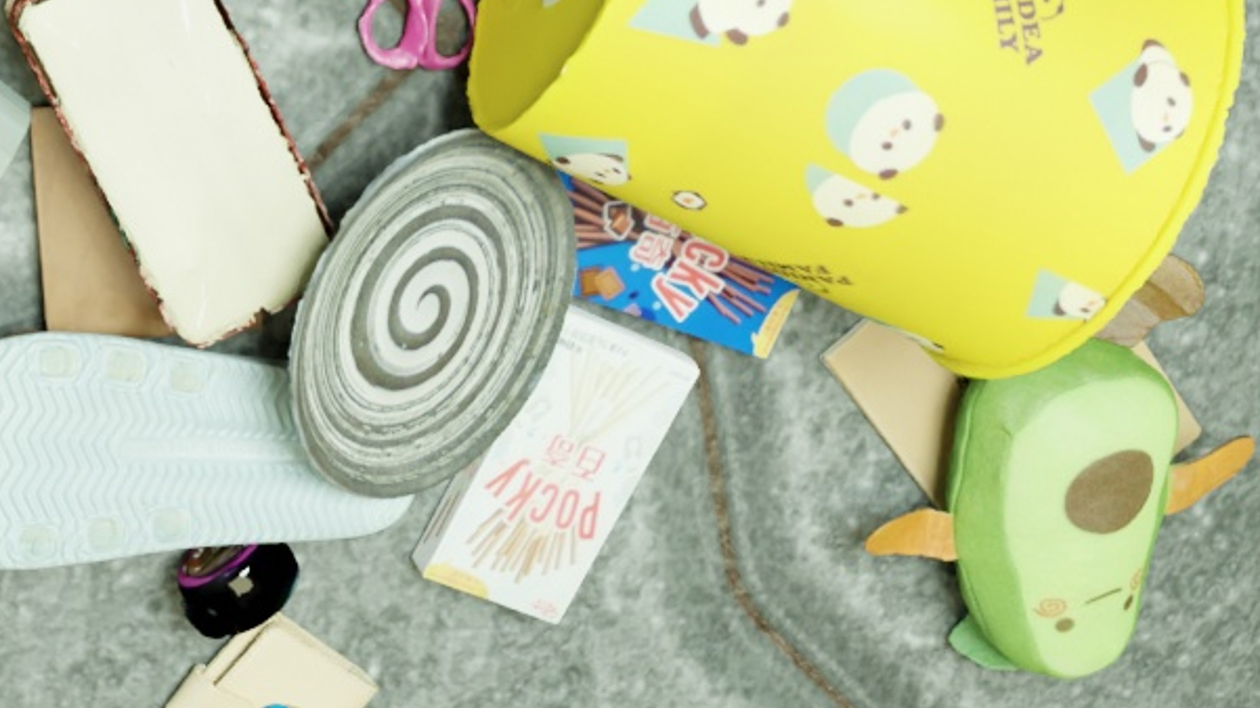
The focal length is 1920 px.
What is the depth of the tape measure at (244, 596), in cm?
93.3
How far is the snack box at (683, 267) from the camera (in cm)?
94.8
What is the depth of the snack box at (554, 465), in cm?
97.8
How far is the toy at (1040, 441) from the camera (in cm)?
101.9
